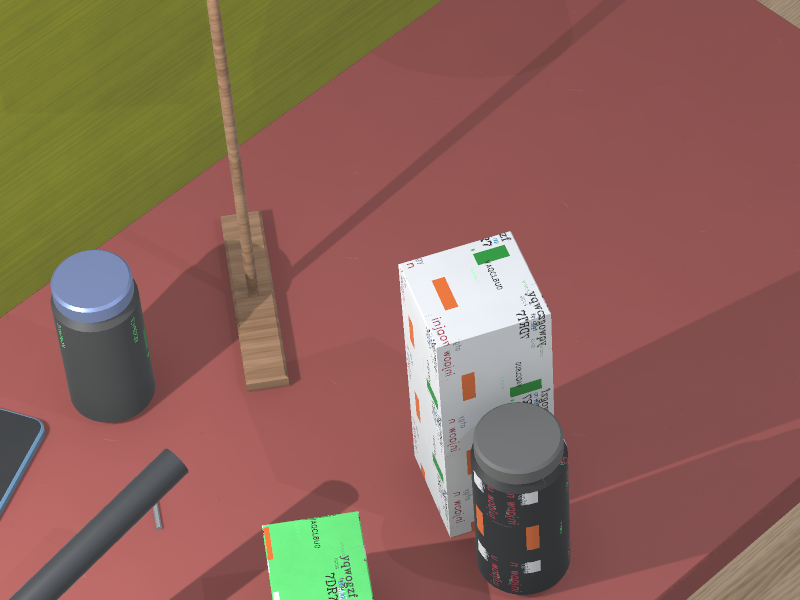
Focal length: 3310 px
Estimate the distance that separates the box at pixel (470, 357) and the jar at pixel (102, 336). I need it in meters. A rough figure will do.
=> 0.3 m
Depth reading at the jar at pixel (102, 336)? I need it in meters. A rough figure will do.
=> 2.2 m
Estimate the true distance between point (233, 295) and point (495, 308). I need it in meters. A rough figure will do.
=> 0.3 m
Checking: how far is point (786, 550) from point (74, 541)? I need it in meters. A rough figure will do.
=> 1.2 m
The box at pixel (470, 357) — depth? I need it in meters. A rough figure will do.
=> 2.1 m
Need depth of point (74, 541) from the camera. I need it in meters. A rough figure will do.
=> 2.1 m
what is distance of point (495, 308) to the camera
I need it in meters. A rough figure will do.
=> 2.1 m
